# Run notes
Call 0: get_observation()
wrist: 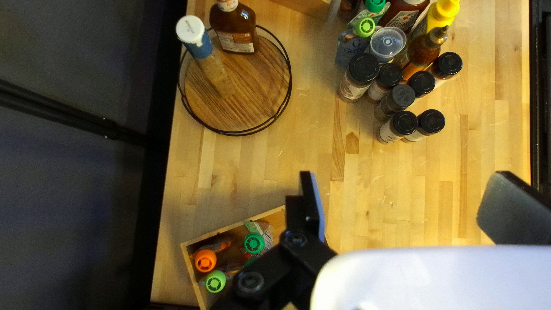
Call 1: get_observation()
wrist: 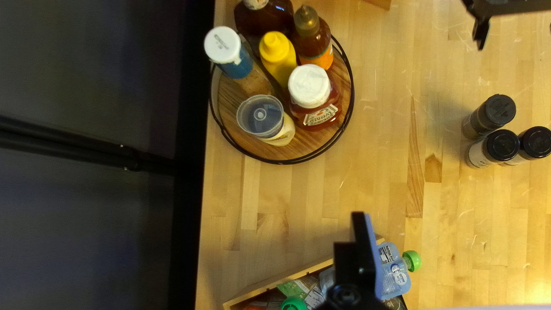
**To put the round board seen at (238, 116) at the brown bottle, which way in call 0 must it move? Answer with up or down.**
up

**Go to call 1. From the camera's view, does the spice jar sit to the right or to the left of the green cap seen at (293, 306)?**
right

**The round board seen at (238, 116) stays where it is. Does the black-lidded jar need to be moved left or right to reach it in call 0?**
left

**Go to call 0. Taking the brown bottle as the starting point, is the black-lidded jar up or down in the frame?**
down

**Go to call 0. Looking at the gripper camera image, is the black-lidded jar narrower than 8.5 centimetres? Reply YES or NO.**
YES

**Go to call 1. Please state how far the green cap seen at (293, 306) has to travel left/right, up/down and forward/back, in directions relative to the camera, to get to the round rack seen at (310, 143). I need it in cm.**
right by 1.9 centimetres / up by 23.5 centimetres / forward by 13.6 centimetres

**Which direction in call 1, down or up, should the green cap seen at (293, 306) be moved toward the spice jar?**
up

